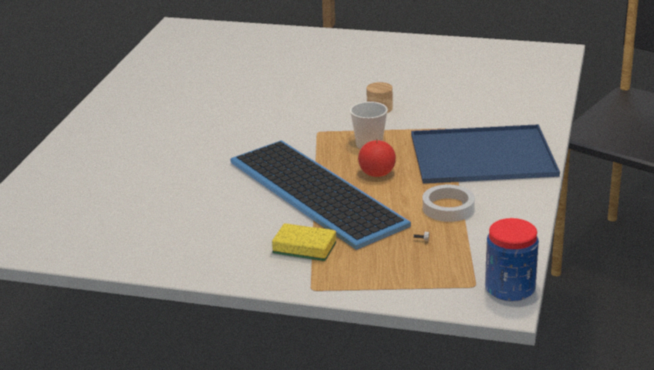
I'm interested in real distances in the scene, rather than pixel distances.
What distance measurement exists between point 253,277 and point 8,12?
3.863m

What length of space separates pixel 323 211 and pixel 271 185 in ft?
0.508

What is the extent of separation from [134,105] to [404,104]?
621 mm

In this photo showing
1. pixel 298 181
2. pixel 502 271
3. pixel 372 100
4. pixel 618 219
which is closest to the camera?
pixel 502 271

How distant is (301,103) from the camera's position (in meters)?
2.756

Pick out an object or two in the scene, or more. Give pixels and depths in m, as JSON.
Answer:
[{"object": "jar", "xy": [511, 259], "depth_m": 2.001}, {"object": "cylinder", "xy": [380, 94], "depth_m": 2.669}]

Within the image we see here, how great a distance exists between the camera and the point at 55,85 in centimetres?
488.2

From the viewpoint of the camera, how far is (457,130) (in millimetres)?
2591

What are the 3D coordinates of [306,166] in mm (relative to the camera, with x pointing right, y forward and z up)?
(-42, 2455, 39)

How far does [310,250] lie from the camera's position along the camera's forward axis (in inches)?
85.48

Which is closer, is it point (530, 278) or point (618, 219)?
point (530, 278)

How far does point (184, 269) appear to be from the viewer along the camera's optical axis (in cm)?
216.9

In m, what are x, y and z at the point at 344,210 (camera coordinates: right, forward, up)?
(0.033, 2.295, -0.049)

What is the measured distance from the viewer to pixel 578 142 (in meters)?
3.324

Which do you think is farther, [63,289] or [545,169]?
[63,289]

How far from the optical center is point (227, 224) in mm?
2300

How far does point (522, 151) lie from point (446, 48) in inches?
22.62

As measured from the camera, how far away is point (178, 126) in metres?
2.673
